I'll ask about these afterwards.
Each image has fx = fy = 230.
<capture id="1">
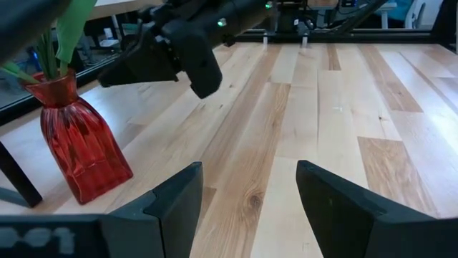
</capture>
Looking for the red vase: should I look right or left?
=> Left
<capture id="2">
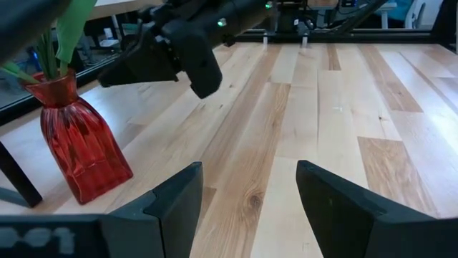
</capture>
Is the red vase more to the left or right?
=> Left
